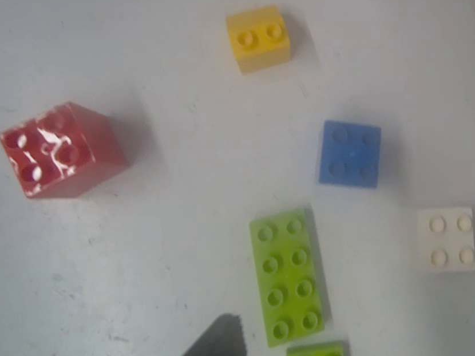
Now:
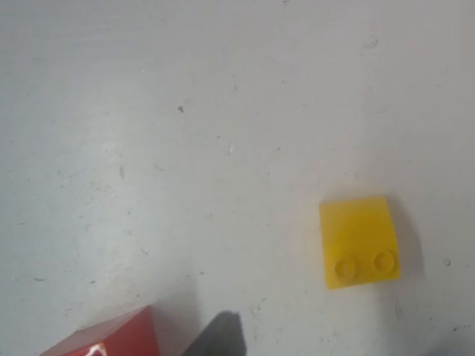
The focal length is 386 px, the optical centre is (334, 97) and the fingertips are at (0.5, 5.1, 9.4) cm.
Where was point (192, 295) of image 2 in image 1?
[138, 105]
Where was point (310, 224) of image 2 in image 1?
[221, 34]
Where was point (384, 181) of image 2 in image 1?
out of view
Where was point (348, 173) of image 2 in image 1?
out of view
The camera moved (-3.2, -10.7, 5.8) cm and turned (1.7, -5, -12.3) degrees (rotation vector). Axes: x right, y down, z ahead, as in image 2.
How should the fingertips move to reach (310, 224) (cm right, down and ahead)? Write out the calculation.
Same point in image 1: (221, 34)
Lens distortion: small
Without the rotation = (221, 34) rotated by (-1.7, 5, 12.3) degrees = (271, 28)
Shift in y = 28 − 224 = -196 px
Pixels from centre = 28 − 97 = -69 px
Depth = (focal length × move down − pixels from centre × move ahead) ÷ shift = (386 × (-10.7) − (-69) × 5.8) ÷ (-196) = (-4130.2 − (-400.2)) ÷ (-196) = -3730 ÷ (-196) = 19.0 cm
Right of the camera ≈ -1.2 cm
Down from the camera ≈ 5.8 cm
From the fingertips = (right, down, depth) − fingertips = (-1.2, 5.8, 19.0) − (0.5, 5.1, 9.4) = (-1.7, 0.7, 9.6) cm
Would the fingertips close on that exact spot? no
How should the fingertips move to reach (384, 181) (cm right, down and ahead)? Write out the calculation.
Same point in image 1: out of view, so can't triangulate
Depth ≈ 19.2 cm
Right of the camera ≈ 2.5 cm
Down from the camera ≈ 3.9 cm
From the fingertips = (right, down, depth) − fingertips = (2.5, 3.9, 19.2) − (0.5, 5.1, 9.4) = (2.0, -1.2, 9.8) cm
Would the fingertips close on that exact spot? no
